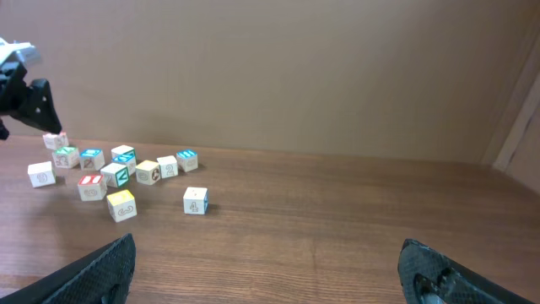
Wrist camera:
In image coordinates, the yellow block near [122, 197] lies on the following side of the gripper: left.
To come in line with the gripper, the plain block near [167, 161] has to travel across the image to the right.
